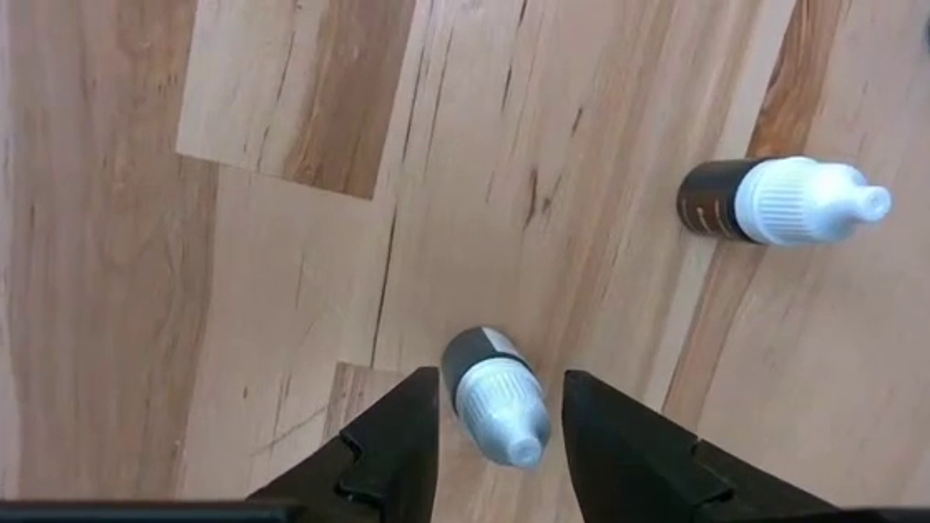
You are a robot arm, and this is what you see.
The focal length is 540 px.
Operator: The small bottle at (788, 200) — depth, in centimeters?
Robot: 10.2 cm from the camera.
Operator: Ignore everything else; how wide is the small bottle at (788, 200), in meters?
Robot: That'd be about 0.018 m.
